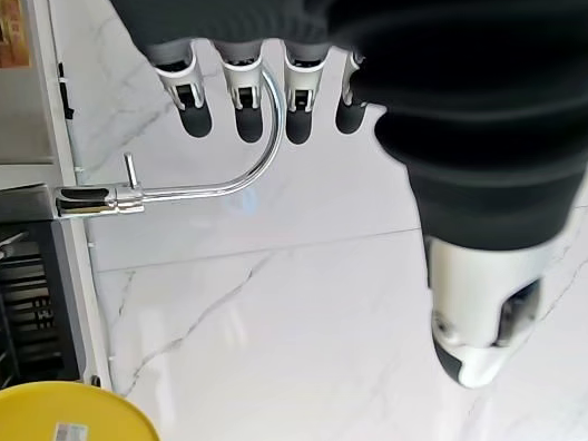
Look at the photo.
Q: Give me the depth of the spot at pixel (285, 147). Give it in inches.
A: 26.1 inches.
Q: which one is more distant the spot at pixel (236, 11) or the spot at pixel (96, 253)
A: The spot at pixel (96, 253).
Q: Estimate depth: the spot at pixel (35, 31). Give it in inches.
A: 17.3 inches.
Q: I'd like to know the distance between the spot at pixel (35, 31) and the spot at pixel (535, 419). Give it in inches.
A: 54.1 inches.
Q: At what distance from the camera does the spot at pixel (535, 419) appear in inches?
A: 37.6 inches.
